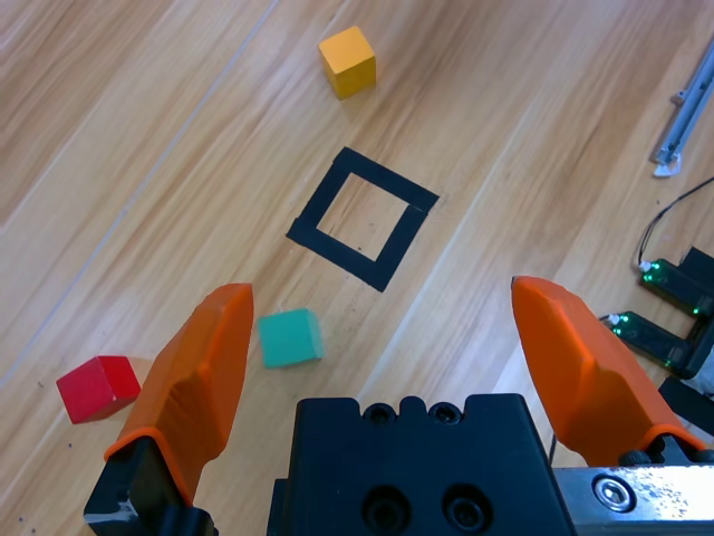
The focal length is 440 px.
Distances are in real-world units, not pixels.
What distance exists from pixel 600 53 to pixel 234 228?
38.2 cm

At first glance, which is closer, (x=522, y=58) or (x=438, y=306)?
(x=438, y=306)

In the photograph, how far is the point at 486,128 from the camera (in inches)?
15.94

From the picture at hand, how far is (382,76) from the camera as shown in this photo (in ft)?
1.403

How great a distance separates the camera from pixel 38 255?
423 mm

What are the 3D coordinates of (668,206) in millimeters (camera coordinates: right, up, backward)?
(268, 56, -373)

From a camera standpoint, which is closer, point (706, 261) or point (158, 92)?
point (706, 261)

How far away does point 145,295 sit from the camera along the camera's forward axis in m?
0.403

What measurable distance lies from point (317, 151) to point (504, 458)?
38.1 cm

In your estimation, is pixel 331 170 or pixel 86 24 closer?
pixel 331 170

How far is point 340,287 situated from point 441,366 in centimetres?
10.8

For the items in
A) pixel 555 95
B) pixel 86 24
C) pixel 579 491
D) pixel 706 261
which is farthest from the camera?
pixel 86 24

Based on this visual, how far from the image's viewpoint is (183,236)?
41.2cm

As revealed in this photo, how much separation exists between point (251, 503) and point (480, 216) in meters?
0.309

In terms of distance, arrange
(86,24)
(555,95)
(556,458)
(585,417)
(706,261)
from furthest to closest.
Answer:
(86,24) > (555,95) > (706,261) > (556,458) > (585,417)

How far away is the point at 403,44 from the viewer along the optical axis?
433mm

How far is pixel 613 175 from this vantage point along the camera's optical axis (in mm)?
383

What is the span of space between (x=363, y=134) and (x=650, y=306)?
0.290 meters

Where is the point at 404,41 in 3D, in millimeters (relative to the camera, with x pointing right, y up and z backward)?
(48, 228, -434)

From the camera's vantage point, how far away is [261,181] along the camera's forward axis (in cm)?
41.6

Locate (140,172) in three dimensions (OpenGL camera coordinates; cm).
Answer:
(-21.4, 9.8, -43.2)

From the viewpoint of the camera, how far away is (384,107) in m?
0.420

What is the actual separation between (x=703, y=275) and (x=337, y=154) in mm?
328
